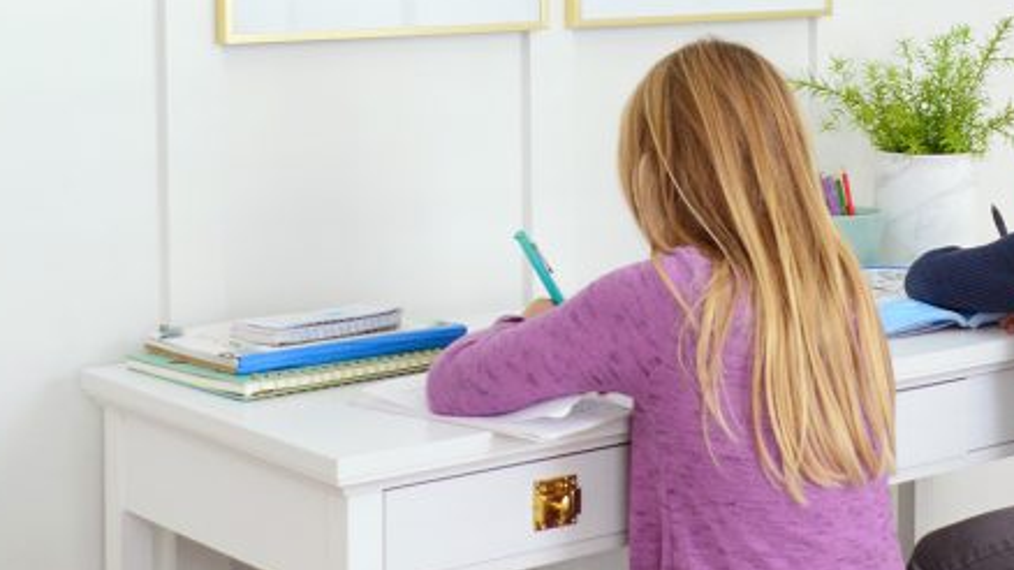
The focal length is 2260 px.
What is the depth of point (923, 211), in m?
3.062
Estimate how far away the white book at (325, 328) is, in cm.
248.2
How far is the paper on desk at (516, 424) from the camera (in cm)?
230.1
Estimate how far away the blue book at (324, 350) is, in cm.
245.5
